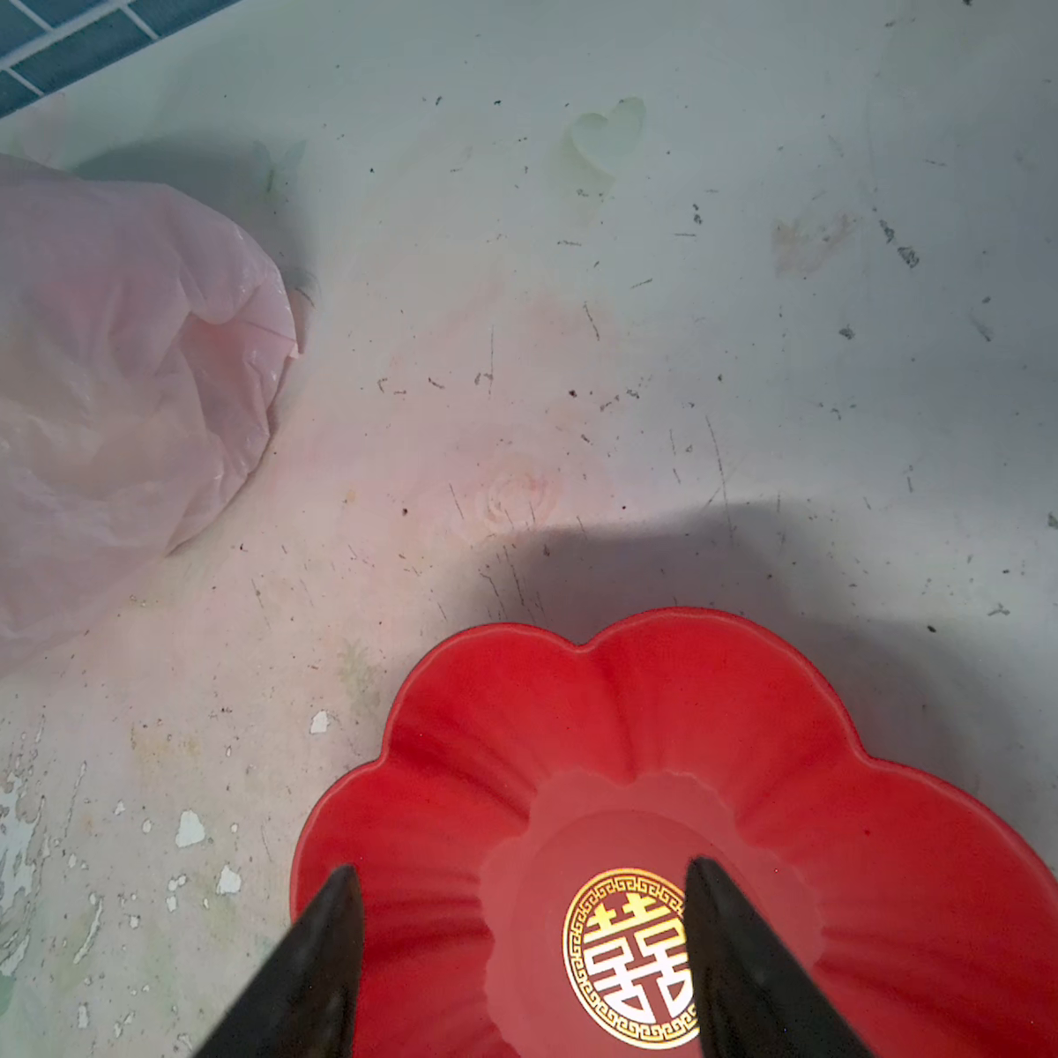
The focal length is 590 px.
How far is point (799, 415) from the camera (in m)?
0.23
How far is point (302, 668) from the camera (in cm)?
30.3
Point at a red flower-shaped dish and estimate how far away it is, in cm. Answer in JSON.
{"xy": [569, 765], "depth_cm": 24.6}
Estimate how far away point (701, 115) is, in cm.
25.7
